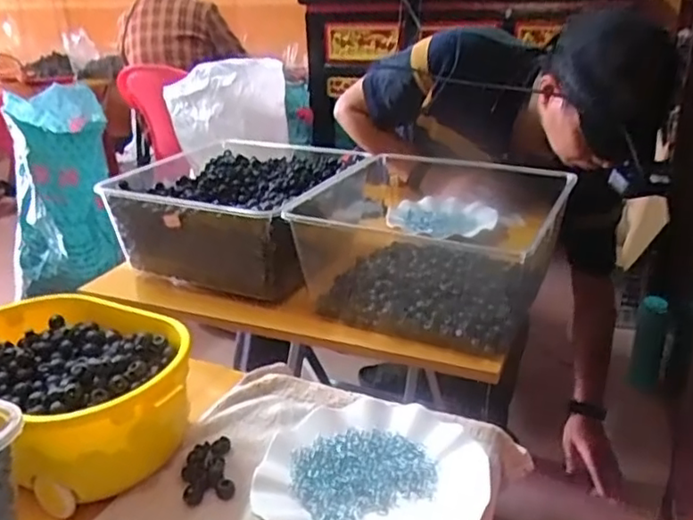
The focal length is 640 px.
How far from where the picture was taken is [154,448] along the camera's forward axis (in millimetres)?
528

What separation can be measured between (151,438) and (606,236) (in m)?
1.025

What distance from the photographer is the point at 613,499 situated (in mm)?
1180

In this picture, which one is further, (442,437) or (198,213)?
(198,213)

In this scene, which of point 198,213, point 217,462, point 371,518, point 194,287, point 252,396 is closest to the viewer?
point 371,518

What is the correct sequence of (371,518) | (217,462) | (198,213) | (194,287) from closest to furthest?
(371,518), (217,462), (198,213), (194,287)

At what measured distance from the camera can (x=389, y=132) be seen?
1.194 metres

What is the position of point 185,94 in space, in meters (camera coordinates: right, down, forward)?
(-0.384, -0.393, 1.525)

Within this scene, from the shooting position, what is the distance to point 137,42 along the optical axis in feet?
6.901

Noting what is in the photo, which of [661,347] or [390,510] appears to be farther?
[661,347]

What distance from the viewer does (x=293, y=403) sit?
25.30 inches

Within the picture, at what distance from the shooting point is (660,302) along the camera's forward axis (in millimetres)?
1462

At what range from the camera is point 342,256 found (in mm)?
830

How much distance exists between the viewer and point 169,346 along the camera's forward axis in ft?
1.933

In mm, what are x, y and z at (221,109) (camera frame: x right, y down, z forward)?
(-298, -360, 1525)

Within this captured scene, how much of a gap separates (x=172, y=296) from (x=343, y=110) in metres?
0.491

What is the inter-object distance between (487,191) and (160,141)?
135.5 centimetres

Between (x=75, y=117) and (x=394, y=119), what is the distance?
1028 mm

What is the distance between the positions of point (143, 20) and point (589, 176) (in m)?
1.594

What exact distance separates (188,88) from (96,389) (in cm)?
113.0

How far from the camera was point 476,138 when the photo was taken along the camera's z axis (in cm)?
119.7

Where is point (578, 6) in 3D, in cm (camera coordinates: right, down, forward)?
(63.0, -68.8, 170.9)
